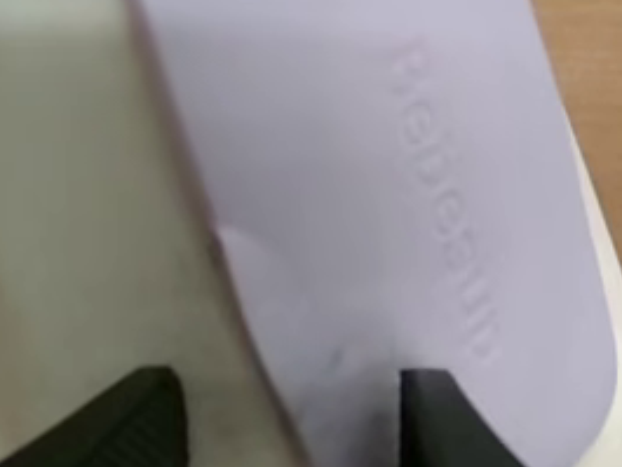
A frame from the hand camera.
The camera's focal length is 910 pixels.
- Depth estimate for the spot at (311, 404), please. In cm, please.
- 11.5 centimetres.
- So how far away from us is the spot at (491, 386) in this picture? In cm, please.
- 13.2 centimetres.
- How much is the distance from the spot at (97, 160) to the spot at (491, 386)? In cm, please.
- 6.4 centimetres.
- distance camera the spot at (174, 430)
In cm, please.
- 11.4 centimetres.
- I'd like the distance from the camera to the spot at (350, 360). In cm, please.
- 11.8 centimetres.
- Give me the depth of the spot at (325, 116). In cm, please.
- 11.7 centimetres.
